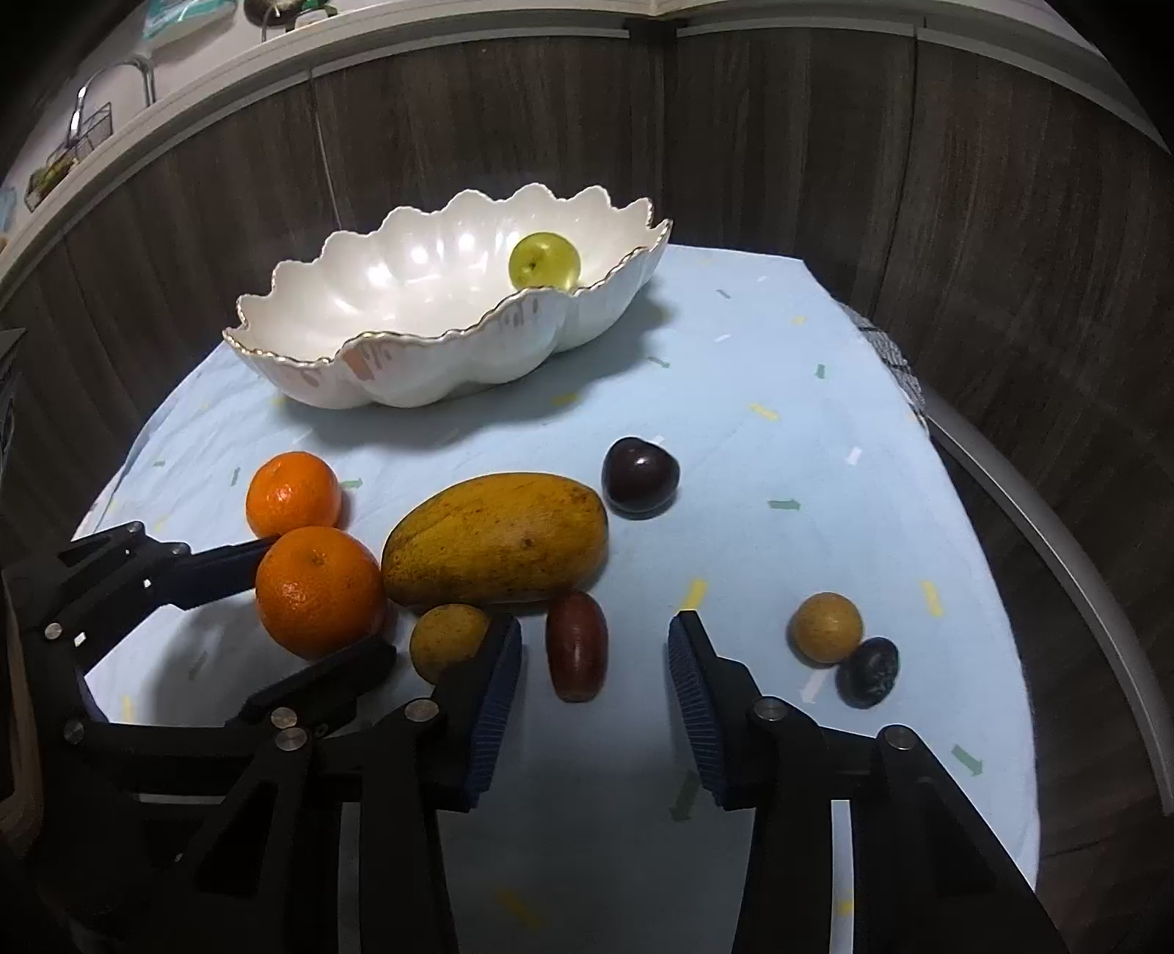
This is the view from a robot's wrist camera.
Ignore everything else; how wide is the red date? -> Close to 0.018 m.
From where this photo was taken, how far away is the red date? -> 0.123 m, roughly.
